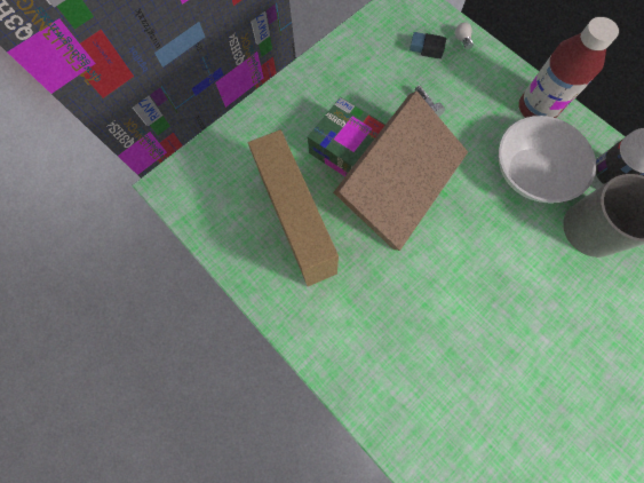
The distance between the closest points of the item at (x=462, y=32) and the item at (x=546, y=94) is 9 cm.
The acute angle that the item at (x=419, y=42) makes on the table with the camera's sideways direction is 13°.
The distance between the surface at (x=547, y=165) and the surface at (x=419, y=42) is 23 cm.
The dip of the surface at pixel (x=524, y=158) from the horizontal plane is 0°.
